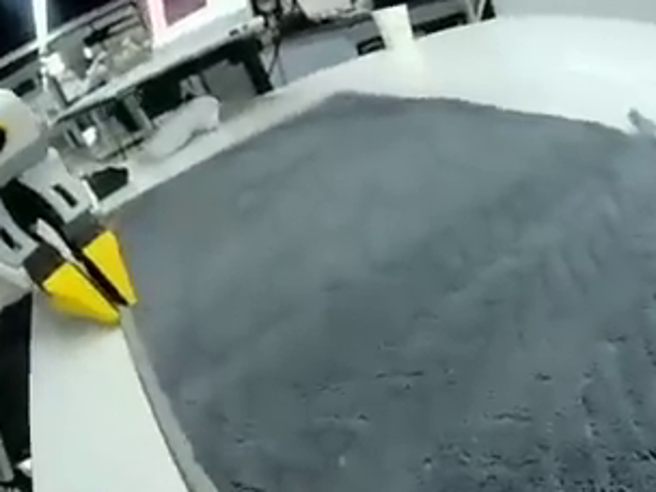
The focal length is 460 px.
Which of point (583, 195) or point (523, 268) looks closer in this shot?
point (523, 268)

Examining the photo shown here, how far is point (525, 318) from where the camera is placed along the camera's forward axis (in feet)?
0.51

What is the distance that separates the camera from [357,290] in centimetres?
20.0

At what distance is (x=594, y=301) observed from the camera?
0.15m

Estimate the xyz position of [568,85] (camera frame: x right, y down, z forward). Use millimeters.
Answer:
(253, -169, 403)

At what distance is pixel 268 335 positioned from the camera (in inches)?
7.41

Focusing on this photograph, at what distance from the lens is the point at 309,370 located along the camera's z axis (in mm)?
164

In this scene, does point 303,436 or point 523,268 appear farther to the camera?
point 523,268

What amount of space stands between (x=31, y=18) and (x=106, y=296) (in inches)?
247.07

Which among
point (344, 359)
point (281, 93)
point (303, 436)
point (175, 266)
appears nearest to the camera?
point (303, 436)

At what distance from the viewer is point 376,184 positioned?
0.29 meters

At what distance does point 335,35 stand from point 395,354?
2.40 metres

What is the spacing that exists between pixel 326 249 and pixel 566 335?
12.9cm

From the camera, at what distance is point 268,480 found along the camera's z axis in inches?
4.90

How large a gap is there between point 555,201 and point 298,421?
171 mm

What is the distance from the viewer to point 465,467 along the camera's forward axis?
113 millimetres

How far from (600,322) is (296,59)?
8.419 ft

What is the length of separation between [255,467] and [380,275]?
0.10m

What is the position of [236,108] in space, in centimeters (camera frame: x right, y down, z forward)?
(-14.6, -23.9, 75.5)

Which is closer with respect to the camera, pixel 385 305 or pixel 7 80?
pixel 385 305

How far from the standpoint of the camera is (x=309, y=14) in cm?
478.6

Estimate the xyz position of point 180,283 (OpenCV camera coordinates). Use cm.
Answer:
(-8.4, 2.1, 25.1)

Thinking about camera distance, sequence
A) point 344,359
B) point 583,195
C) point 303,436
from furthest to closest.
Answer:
point 583,195 → point 344,359 → point 303,436
